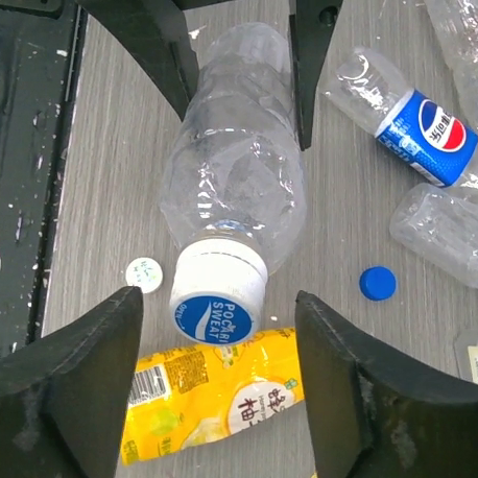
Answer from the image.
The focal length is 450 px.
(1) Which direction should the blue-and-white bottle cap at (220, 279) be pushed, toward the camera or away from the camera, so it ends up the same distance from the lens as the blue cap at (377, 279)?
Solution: away from the camera
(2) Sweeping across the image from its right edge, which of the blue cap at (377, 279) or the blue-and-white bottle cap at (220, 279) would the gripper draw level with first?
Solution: the blue cap
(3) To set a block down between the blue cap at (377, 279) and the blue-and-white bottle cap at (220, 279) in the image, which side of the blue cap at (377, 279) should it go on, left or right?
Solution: left
